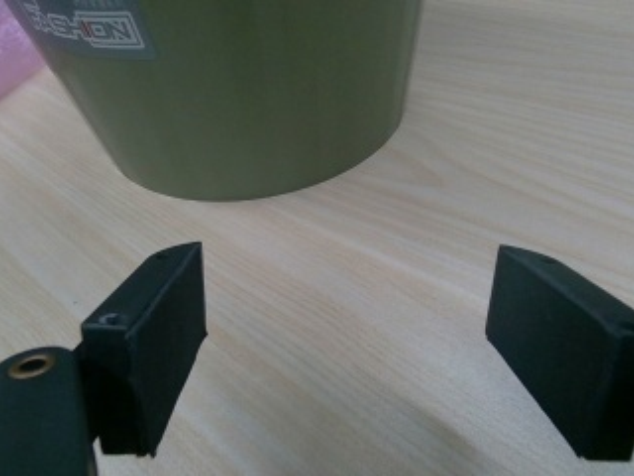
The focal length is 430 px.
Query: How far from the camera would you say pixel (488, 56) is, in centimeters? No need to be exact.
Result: Approximately 26 centimeters.
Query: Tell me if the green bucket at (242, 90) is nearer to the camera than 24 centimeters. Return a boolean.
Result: True
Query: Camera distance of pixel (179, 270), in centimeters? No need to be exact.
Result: About 8 centimeters from the camera.
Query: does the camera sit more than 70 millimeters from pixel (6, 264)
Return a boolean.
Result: True
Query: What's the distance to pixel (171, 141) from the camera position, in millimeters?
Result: About 164 millimeters.
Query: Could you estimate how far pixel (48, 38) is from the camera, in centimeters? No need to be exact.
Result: Approximately 14 centimeters.
